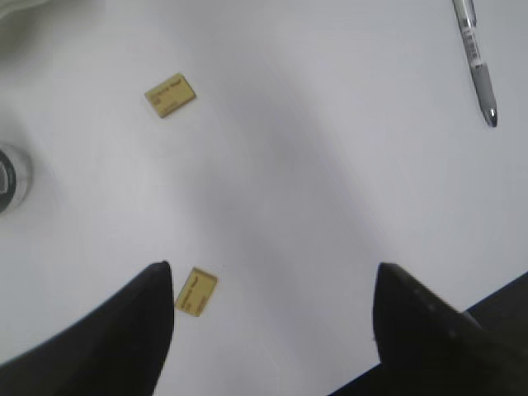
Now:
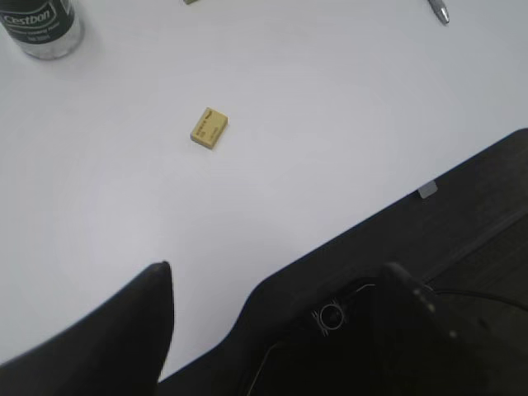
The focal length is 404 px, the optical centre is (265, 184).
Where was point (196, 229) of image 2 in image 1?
out of view
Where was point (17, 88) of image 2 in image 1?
out of view
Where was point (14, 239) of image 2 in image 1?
out of view
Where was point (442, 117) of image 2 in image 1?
hidden
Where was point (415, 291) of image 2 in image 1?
on the gripper
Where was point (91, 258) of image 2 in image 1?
out of view
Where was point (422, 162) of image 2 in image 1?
hidden
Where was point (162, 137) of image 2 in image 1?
hidden
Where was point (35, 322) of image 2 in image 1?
out of view
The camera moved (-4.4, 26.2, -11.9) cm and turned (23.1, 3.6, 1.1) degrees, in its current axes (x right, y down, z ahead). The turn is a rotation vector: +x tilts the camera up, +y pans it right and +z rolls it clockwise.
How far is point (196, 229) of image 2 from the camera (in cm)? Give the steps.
In image 1: out of view, so can't triangulate
Depth by eye ≈ 31.3 cm
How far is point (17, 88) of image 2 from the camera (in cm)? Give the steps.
In image 1: out of view, so can't triangulate
Depth by eye ≈ 34.3 cm
